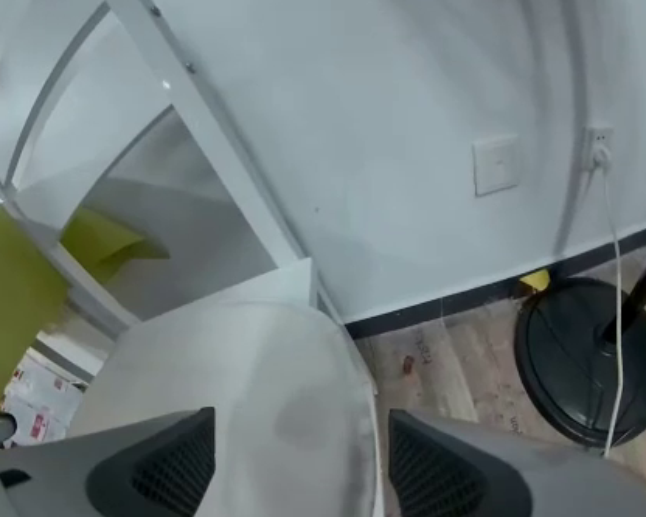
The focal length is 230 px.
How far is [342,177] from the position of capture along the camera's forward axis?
1.256 feet

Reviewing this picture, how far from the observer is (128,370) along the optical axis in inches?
7.20

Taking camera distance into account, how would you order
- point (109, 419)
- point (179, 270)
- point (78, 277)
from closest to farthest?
1. point (109, 419)
2. point (78, 277)
3. point (179, 270)

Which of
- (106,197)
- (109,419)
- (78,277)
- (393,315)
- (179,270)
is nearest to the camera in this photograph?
(109,419)

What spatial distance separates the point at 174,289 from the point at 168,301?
0.059 meters

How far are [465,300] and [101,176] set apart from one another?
72.4 centimetres

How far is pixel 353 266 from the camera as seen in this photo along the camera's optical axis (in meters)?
0.489

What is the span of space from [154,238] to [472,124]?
1.995ft

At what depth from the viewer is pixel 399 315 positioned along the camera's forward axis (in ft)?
1.910

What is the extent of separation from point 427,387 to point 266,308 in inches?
19.45

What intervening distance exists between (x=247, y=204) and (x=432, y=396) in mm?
535

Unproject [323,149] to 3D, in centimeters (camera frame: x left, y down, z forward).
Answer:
(-0.3, -16.7, 35.5)

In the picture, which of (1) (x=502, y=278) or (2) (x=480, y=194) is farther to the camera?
(1) (x=502, y=278)

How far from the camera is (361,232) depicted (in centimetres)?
44.4

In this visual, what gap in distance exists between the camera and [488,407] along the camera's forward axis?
0.393m

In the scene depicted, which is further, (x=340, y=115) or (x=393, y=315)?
(x=393, y=315)

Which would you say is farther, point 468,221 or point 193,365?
point 468,221

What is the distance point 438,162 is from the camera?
0.367m

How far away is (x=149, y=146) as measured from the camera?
32.3cm

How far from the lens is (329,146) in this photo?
35.2 centimetres

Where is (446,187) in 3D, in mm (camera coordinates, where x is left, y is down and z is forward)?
(-214, -128, 393)

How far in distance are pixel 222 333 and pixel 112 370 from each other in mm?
193

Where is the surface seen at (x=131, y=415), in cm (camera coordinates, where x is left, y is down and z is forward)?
(16.4, 12.8, 13.2)
